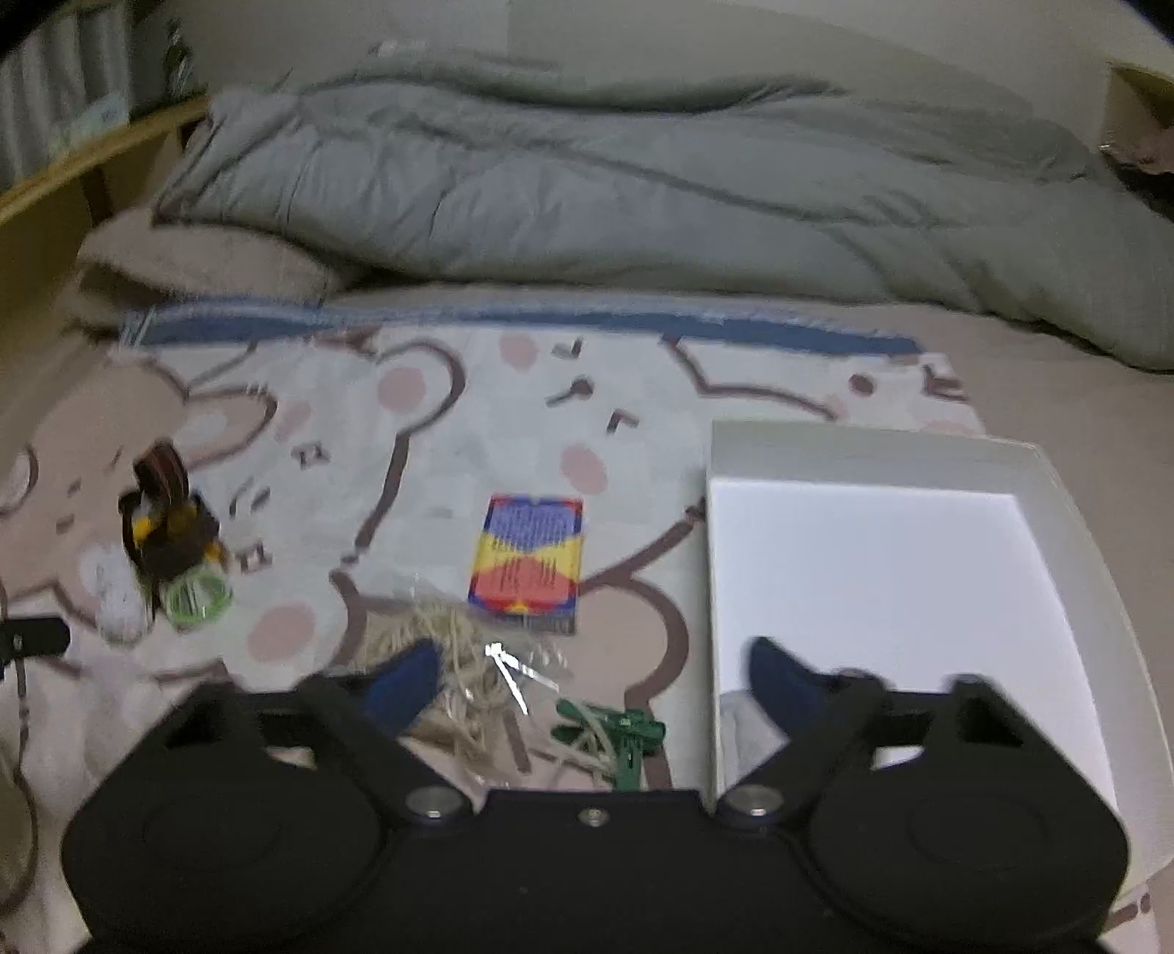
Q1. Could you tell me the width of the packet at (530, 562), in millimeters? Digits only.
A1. 61

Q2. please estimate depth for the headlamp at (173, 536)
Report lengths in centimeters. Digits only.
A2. 26.3

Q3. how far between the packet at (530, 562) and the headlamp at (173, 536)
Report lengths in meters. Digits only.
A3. 0.230

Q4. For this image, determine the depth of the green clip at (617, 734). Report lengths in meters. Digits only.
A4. 0.231

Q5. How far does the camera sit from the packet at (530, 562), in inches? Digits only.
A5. 12.0

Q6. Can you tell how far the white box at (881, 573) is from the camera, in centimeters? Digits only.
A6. 30.8

